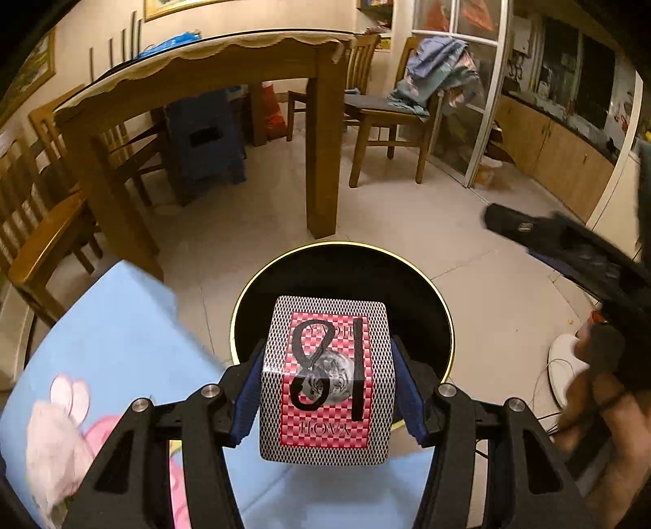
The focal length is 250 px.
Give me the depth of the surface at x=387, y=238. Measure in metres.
1.011 meters
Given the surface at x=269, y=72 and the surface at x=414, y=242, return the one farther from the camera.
the surface at x=414, y=242
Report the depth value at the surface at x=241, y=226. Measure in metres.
1.047 meters
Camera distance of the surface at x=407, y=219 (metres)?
1.104 meters
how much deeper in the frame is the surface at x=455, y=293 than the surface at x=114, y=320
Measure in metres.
0.632 meters
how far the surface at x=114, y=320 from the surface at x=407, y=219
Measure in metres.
1.139 meters
